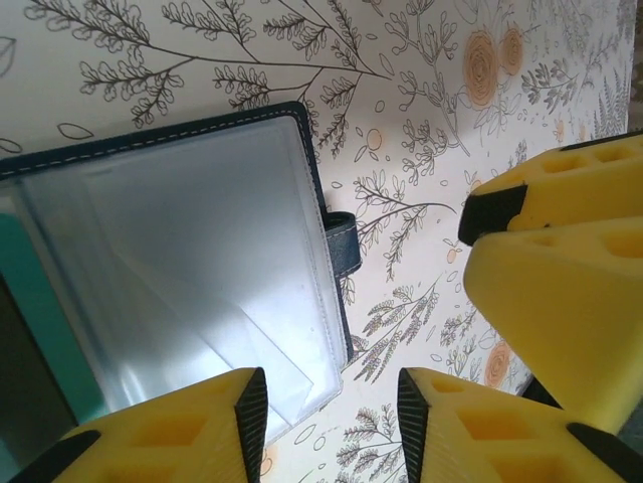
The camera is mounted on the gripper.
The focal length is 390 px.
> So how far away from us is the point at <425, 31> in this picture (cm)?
I'd estimate 17.5 centimetres.
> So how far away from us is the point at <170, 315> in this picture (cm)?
I'd estimate 10.3 centimetres.
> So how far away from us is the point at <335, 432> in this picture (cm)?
I'd estimate 17.0 centimetres.
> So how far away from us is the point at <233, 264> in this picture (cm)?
I'd estimate 11.3 centimetres.
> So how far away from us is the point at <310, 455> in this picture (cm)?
I'd estimate 16.1 centimetres.
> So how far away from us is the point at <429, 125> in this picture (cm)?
I'd estimate 18.6 centimetres.
